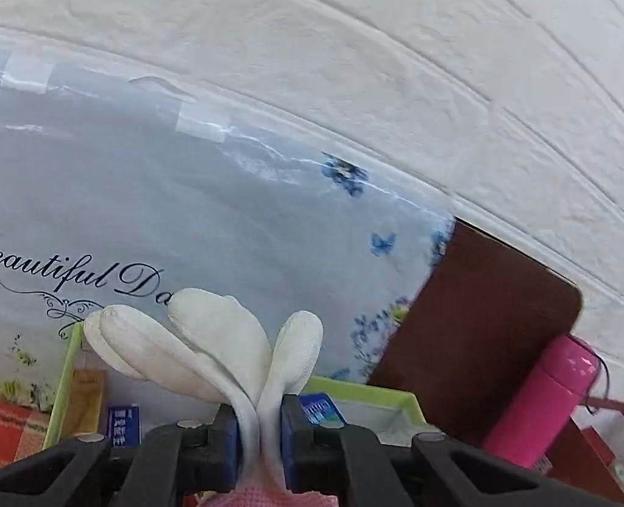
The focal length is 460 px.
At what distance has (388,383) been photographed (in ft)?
1.227

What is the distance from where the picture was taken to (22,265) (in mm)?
247

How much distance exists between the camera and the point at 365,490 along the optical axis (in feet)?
0.229

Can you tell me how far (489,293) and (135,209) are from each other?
0.279 meters

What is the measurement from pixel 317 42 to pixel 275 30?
1.05 inches

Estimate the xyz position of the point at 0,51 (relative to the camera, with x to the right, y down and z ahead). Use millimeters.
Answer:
(-174, -123, 197)

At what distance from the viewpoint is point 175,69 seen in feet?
0.805

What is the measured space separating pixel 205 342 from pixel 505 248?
275 mm

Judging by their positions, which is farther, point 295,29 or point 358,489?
point 295,29

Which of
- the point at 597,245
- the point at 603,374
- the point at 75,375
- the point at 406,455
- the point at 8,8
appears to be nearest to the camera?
the point at 406,455

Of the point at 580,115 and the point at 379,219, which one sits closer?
the point at 379,219

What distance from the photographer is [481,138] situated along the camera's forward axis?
1.032ft

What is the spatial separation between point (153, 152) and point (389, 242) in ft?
0.541

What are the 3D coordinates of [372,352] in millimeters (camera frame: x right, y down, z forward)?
(49, 77, 351)

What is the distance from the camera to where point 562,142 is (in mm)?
333

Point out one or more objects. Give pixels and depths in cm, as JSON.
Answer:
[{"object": "glove", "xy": [208, 352], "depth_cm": 14.7}]

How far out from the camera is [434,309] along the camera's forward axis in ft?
1.142

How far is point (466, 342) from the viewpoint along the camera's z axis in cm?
37.6
